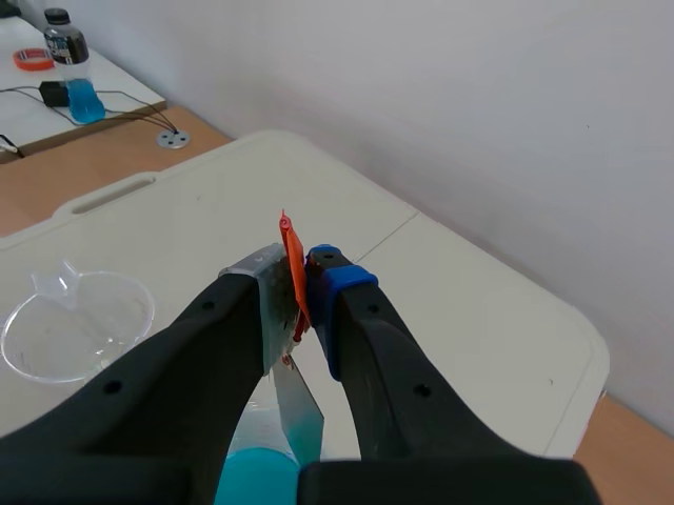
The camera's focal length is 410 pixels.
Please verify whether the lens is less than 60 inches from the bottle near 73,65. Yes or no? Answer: yes
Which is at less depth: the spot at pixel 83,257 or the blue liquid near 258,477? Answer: blue liquid near 258,477
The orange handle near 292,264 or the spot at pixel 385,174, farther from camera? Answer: spot at pixel 385,174
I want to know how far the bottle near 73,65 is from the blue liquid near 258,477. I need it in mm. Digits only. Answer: 927
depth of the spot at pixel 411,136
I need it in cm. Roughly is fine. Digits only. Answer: 66
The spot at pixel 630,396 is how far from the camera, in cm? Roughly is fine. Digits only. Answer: 64
